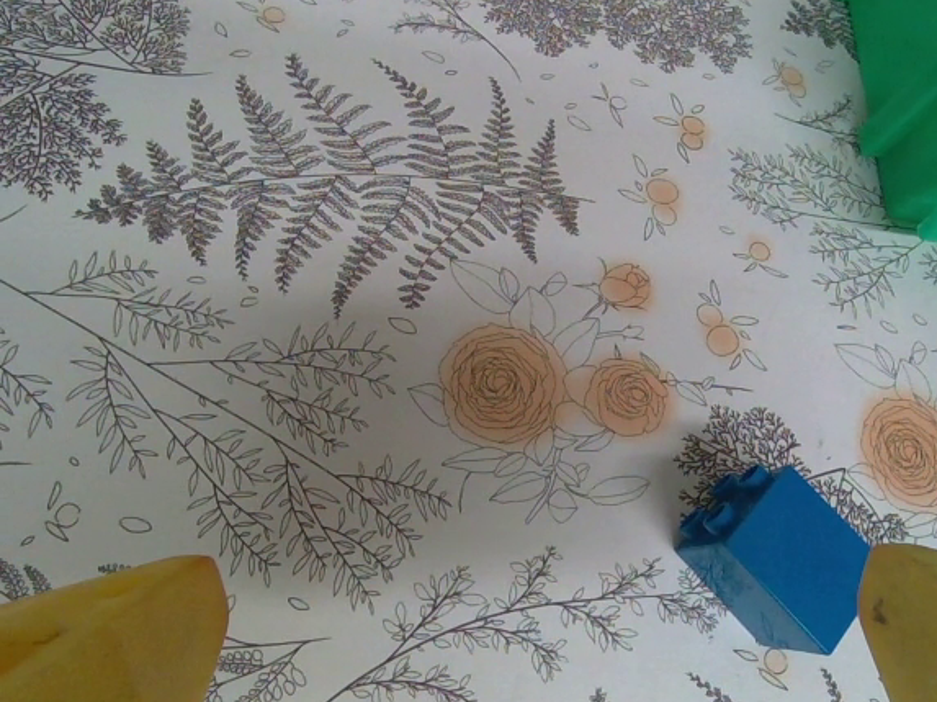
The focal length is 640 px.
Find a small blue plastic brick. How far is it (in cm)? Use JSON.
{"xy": [772, 549], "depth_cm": 16.7}
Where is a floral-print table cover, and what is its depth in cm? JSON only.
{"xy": [416, 274], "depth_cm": 20.8}
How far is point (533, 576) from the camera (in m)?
0.18
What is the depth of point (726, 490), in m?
0.19
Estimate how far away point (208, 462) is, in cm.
17.5
